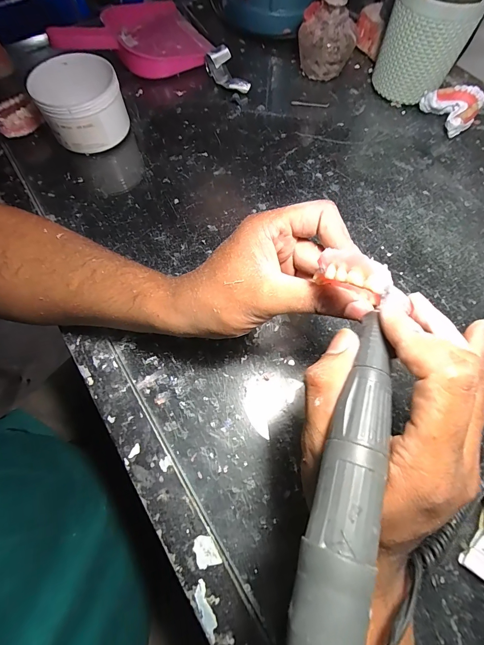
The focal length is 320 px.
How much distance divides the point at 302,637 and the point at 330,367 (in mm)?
100

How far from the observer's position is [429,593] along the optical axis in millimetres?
230

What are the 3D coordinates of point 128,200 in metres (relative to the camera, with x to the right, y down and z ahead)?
(-0.127, -0.136, 0.350)

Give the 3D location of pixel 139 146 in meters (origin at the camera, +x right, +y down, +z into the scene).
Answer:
(-0.126, -0.214, 0.380)

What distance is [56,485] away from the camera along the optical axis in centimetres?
30.8

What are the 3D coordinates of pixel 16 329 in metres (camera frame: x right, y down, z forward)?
(-0.755, 0.022, 1.073)

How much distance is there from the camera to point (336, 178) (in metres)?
0.367

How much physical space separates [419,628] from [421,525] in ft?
0.476

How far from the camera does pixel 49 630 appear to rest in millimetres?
218

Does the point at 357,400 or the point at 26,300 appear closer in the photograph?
the point at 357,400

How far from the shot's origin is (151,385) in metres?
0.277

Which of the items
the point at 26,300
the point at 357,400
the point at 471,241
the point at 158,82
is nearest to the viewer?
the point at 357,400

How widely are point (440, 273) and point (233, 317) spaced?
242 mm

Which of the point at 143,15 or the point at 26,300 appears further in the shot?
the point at 143,15

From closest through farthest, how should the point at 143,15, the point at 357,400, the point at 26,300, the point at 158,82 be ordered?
1. the point at 357,400
2. the point at 26,300
3. the point at 158,82
4. the point at 143,15

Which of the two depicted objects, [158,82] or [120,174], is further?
[158,82]

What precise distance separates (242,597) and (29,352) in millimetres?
1130

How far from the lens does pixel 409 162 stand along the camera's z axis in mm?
377

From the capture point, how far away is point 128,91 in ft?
1.406

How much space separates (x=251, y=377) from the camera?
280 millimetres

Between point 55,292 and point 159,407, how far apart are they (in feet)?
0.400

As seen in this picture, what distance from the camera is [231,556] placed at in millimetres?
235

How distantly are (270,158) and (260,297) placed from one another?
259mm
